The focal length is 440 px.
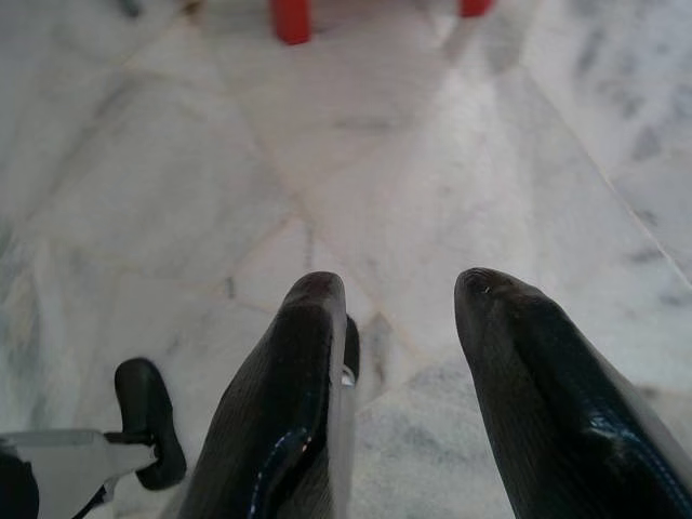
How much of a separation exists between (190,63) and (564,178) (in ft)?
2.214

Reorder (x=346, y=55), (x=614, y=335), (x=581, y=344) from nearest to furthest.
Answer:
(x=581, y=344)
(x=614, y=335)
(x=346, y=55)

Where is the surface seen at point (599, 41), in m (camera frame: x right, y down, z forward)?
(0.387, -0.334, 0.670)

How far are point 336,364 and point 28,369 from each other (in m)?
0.822

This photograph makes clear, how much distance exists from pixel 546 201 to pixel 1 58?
1049mm

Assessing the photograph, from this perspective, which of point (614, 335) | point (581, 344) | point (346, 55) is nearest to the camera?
point (581, 344)

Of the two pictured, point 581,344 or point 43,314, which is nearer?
point 581,344

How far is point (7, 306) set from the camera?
0.710 metres

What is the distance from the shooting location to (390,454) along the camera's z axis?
625 millimetres

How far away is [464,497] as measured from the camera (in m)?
0.614

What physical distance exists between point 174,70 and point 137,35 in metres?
0.124

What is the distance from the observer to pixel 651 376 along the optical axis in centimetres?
61.9

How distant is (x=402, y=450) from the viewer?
2.047ft

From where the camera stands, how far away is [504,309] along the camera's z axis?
0.242 feet

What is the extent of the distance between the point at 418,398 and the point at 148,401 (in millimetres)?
383

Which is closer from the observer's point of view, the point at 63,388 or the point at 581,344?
the point at 581,344

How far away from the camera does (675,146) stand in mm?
646

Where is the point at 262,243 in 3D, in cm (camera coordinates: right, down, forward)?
(-13.1, -2.2, 67.6)

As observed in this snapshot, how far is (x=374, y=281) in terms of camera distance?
25.77 inches

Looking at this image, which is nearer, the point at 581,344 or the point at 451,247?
the point at 581,344

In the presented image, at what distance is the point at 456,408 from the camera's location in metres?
0.622

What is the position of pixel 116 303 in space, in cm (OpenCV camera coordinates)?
(-36.6, 7.1, 69.1)

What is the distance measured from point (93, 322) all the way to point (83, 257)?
107 millimetres
